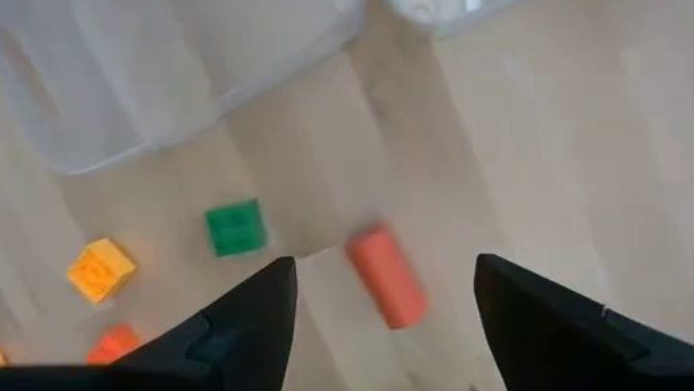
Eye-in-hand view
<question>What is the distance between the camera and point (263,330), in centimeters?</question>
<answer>7.5cm</answer>
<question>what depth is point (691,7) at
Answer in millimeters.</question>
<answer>241mm</answer>
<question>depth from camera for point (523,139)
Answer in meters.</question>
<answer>0.265m</answer>
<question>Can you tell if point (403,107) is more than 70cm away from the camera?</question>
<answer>no</answer>
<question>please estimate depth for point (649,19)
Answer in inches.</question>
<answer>9.7in</answer>
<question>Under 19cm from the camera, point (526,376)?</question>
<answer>yes</answer>
